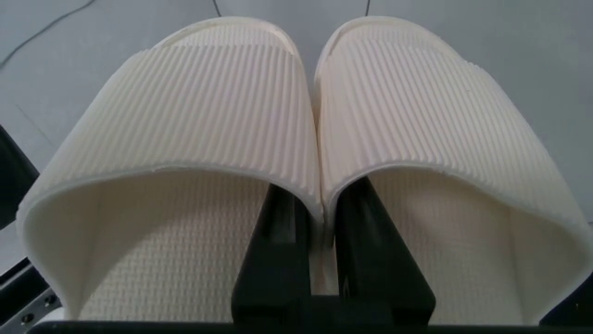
Input: Now determine: the surface at (x=116, y=56) or the surface at (x=421, y=19), which is farther from the camera?
Output: The surface at (x=116, y=56).
Input: What's the distance from my viewpoint to the surface at (x=498, y=60), in m?
Output: 0.364 metres.
Input: Compute the norm of the vector from the surface at (x=116, y=56) to the surface at (x=498, y=60). (Unit: m)
Output: 0.982 metres.
